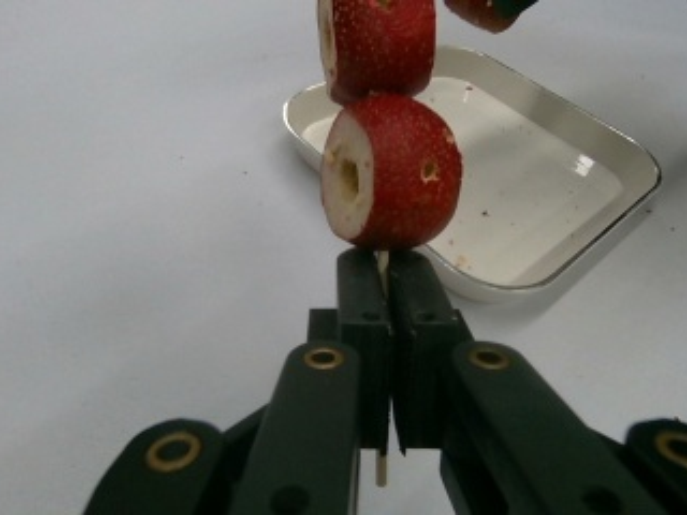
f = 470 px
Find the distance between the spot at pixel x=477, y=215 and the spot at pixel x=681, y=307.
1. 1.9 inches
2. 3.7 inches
2
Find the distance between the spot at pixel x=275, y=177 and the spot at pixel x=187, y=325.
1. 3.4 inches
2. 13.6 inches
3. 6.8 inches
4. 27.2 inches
1
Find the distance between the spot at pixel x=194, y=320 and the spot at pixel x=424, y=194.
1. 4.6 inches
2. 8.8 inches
1
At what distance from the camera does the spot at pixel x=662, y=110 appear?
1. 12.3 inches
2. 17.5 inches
1
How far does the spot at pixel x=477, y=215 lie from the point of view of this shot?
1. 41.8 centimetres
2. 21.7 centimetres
2
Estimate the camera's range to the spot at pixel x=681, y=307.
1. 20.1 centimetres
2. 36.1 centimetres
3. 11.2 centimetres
1
